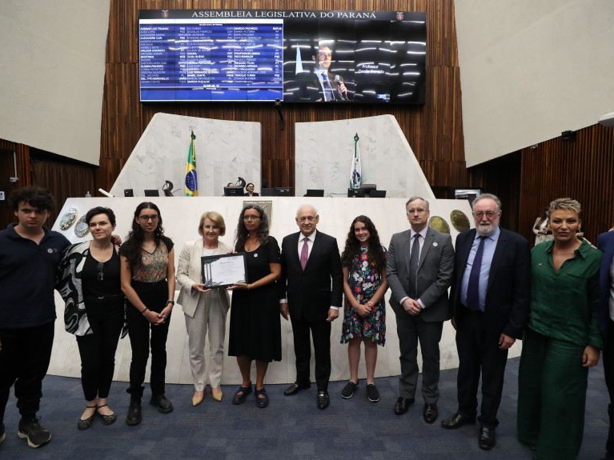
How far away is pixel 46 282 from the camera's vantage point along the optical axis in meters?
2.44

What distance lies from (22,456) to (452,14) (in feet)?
41.8

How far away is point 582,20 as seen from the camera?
620 cm

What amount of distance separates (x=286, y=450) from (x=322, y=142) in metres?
8.59

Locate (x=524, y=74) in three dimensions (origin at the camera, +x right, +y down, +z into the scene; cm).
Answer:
(481, -343, 782)

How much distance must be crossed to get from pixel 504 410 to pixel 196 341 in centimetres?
261

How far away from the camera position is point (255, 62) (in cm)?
1033

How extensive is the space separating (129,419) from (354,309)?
1898 mm

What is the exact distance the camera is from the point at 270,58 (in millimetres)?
10320

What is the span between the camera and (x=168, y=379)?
3.47 metres

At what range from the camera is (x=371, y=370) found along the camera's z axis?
10.3ft

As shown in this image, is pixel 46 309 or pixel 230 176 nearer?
pixel 46 309

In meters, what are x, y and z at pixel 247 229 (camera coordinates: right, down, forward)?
(-0.49, -0.01, 3.01)

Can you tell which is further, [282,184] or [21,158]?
[282,184]

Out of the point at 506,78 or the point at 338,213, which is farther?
the point at 506,78

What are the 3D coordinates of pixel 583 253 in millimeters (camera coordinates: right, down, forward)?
(1643, 137, 2090)

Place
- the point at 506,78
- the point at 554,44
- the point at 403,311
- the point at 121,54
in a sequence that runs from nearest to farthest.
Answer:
the point at 403,311 < the point at 554,44 < the point at 506,78 < the point at 121,54

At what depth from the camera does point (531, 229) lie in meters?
7.74

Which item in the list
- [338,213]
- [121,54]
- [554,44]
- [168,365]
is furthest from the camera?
[121,54]

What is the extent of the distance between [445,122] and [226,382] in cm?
993

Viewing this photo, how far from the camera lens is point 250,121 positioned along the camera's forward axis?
10744mm

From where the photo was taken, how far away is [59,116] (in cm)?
923

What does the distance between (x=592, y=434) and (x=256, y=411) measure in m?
2.49
